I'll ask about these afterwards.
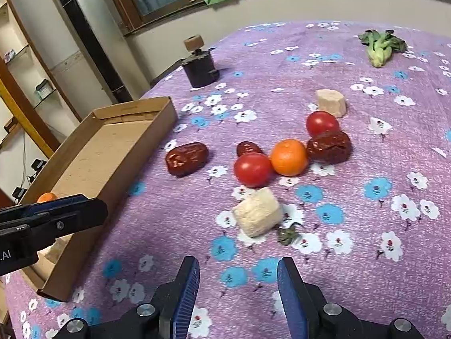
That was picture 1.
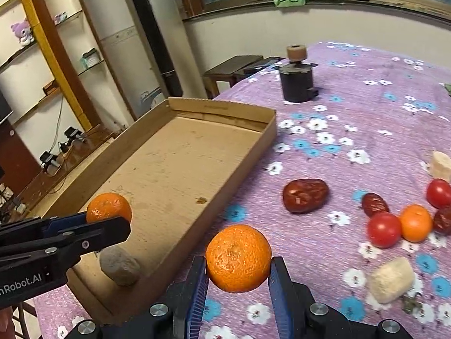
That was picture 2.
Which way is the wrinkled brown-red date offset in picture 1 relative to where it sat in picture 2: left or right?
left
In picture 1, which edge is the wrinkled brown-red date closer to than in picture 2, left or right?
left
